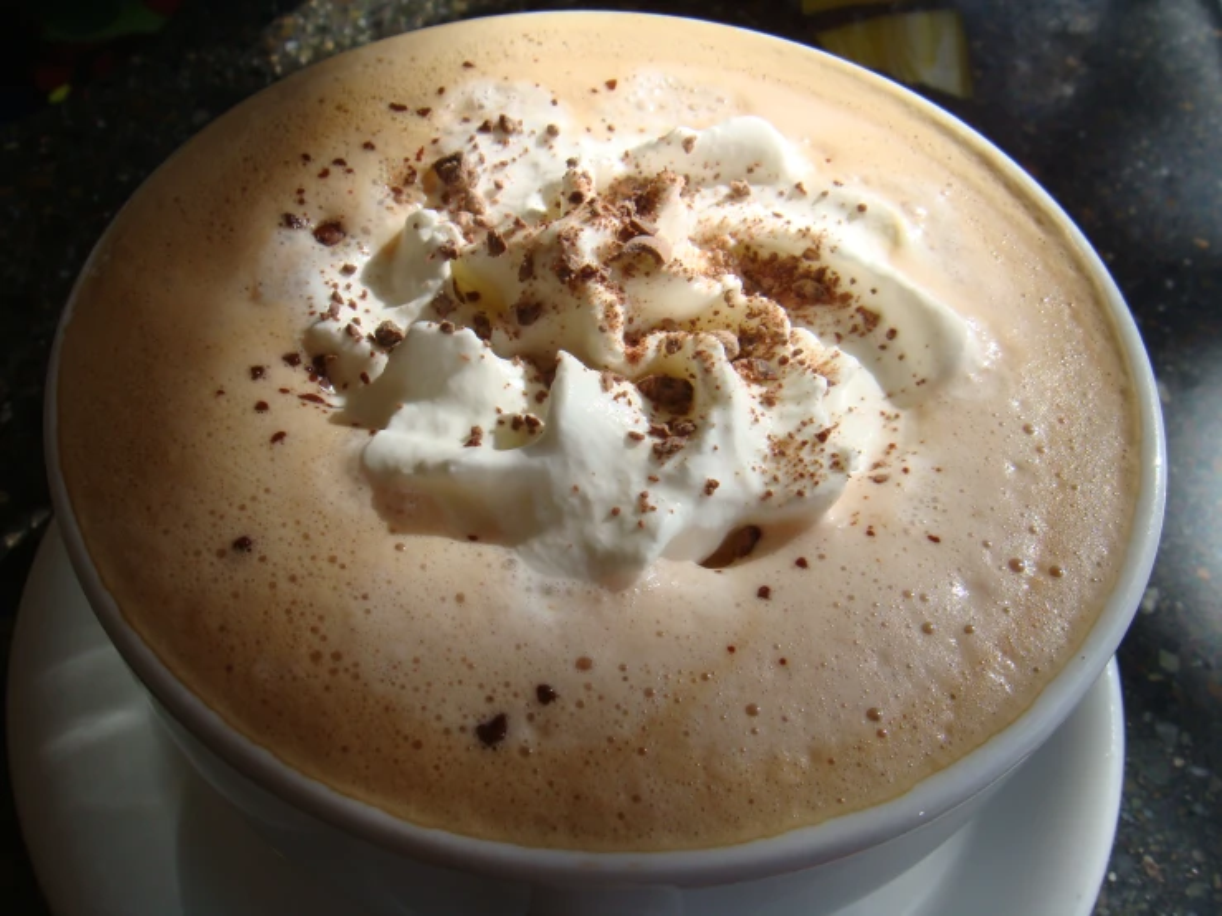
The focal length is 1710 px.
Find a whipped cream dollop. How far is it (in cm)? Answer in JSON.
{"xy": [634, 339], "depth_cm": 17.5}
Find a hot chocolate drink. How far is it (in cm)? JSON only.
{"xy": [601, 429], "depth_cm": 15.9}
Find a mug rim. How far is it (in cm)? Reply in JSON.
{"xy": [739, 853], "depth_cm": 14.2}
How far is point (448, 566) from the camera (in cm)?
15.5
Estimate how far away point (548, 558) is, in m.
0.15
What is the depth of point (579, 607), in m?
0.15
